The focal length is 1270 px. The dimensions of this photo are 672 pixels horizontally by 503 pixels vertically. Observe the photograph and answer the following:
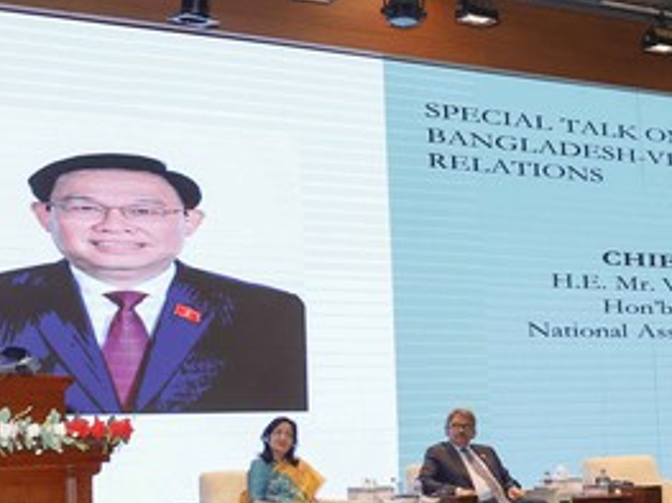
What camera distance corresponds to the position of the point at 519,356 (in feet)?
28.2

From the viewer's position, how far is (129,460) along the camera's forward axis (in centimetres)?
723

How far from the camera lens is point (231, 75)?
25.8ft

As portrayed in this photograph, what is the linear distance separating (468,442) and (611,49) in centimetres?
369

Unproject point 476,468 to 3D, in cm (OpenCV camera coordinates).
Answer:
(78, 122, 712)

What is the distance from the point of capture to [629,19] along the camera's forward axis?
963 centimetres

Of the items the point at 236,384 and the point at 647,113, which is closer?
the point at 236,384

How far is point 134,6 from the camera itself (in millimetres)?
7605

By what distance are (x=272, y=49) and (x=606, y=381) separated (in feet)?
10.8

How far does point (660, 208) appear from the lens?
9443 millimetres

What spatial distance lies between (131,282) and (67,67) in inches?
51.3

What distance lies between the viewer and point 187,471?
7323 millimetres

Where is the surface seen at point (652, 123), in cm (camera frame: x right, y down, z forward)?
(234, -94, 959)

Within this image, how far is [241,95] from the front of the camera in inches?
309

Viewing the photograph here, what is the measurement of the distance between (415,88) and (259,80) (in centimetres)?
117

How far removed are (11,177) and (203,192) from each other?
1.15m

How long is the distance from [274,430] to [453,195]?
2675mm

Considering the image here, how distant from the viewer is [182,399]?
7349 millimetres

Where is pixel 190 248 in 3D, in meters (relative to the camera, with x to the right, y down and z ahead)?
(-0.86, -0.01, 7.50)

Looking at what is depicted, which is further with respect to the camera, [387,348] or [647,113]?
[647,113]
